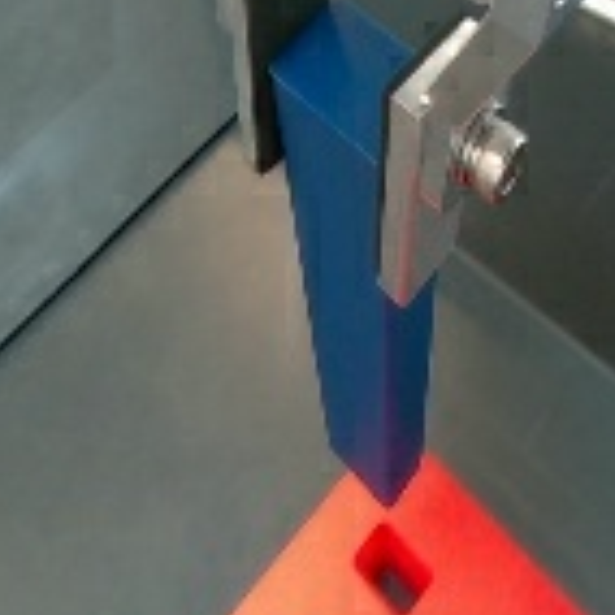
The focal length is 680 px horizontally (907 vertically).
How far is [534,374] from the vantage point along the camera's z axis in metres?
0.439

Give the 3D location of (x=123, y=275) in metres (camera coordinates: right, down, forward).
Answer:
(-0.143, -0.019, 0.527)

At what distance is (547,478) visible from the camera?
406 mm

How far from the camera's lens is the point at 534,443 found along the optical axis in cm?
41.7

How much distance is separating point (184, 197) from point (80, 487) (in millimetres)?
199

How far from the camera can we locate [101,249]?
54.2 cm

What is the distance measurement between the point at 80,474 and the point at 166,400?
0.068 metres

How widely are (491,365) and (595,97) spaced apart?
0.462 ft

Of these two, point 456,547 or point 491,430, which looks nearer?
point 456,547

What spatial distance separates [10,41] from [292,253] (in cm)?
25.1

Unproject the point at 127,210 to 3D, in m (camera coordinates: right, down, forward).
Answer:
(-0.145, -0.059, 0.549)

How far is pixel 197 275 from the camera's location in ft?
1.695

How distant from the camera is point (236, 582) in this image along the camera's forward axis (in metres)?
0.402

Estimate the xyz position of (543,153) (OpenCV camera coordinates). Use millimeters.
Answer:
(145, -70, 415)

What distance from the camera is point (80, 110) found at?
0.540 metres

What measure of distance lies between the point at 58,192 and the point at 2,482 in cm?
17.4

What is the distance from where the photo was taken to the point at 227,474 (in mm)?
436

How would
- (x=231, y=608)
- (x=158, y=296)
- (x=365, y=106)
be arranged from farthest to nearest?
(x=158, y=296), (x=231, y=608), (x=365, y=106)

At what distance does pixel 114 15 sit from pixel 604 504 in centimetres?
45.6

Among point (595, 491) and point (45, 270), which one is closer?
point (595, 491)

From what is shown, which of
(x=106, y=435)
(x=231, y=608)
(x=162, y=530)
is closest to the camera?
(x=231, y=608)

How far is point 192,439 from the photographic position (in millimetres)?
450

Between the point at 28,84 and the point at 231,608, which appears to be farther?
the point at 28,84
